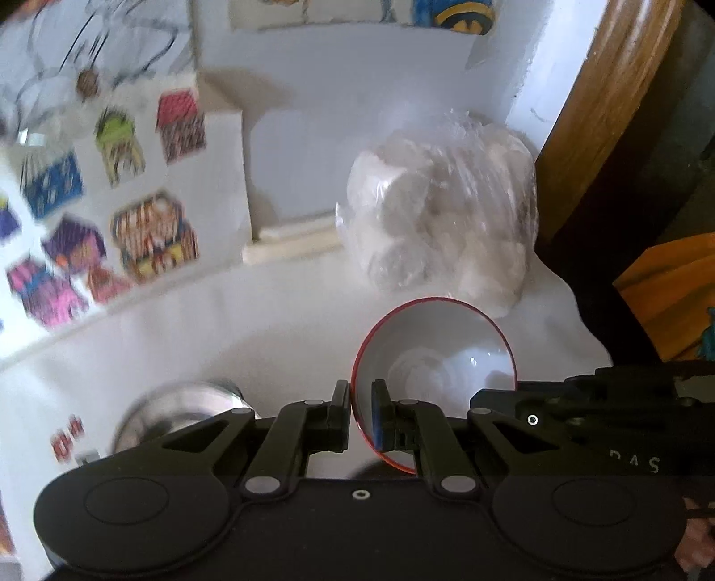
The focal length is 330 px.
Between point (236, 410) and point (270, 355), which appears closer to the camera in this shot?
point (236, 410)

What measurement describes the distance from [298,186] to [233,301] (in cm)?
13.4

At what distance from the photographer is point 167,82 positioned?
6.40 inches

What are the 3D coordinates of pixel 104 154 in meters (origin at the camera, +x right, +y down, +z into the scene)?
(-0.193, -0.116, 0.175)

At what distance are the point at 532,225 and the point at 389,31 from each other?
0.730 ft

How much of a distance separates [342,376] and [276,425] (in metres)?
0.213

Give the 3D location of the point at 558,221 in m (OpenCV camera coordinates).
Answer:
(0.257, -0.114, 0.368)

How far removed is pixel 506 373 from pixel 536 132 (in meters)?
0.339

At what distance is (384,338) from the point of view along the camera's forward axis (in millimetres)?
164

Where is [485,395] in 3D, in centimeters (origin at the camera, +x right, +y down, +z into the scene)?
(6.2, 4.3, 15.4)

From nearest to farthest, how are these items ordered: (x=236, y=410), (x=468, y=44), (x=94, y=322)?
(x=236, y=410)
(x=468, y=44)
(x=94, y=322)

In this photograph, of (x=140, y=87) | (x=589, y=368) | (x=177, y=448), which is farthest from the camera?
(x=589, y=368)

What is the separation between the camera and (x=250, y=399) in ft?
0.909

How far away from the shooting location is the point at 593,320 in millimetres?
487

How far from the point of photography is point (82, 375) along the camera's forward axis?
0.838ft

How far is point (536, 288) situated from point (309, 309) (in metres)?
0.273

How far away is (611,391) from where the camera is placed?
5.19 inches

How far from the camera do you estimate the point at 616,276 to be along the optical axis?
50.1 centimetres

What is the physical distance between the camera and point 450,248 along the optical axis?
303mm

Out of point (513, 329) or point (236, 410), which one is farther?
point (513, 329)

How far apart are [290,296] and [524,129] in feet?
1.169

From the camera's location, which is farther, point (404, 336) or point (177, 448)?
point (404, 336)

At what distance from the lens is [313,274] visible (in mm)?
350
